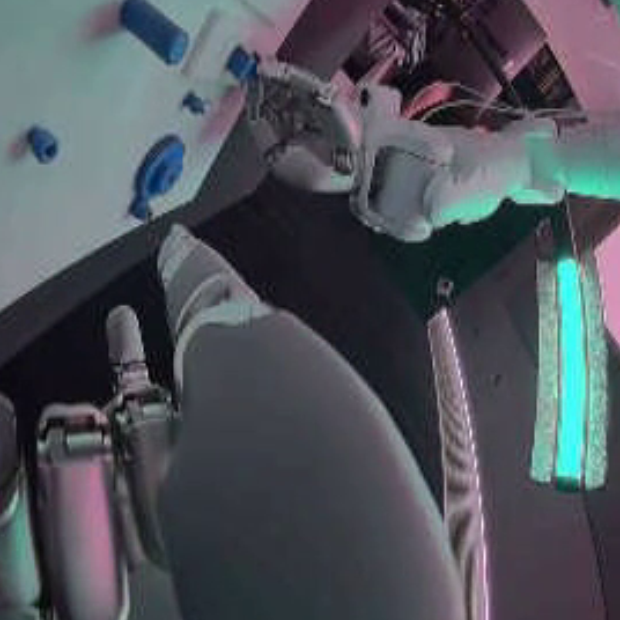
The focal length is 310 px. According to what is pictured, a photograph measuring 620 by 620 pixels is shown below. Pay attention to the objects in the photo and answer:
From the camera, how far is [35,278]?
0.612ft

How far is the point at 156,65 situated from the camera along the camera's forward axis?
7.00 inches

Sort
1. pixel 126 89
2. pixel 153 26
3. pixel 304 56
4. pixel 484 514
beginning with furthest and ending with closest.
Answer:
1. pixel 484 514
2. pixel 304 56
3. pixel 126 89
4. pixel 153 26

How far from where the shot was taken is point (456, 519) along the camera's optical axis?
1.831m

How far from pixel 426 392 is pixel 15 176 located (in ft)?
8.715

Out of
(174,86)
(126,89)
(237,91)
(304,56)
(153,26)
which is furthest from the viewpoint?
(304,56)

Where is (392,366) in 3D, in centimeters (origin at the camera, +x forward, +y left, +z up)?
(197.0, -52.5, -27.0)

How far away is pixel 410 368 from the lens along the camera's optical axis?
90.36 inches

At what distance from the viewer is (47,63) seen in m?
0.098

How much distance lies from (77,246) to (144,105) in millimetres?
120

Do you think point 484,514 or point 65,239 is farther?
point 484,514

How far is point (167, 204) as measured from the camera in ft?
1.204

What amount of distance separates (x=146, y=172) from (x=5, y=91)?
166 millimetres

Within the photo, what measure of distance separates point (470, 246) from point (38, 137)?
341.0 centimetres

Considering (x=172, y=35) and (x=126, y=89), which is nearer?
(x=172, y=35)

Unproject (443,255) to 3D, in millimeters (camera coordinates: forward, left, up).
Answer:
(3109, -1348, 456)

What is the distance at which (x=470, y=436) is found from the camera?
7.007 feet

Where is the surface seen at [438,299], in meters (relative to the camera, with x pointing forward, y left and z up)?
(3.243, -1.349, 0.115)

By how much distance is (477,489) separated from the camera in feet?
6.071

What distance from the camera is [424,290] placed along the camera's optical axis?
10.650 ft

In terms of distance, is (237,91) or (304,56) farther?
(304,56)

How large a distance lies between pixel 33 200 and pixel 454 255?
3381 millimetres

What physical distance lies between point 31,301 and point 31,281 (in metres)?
0.044
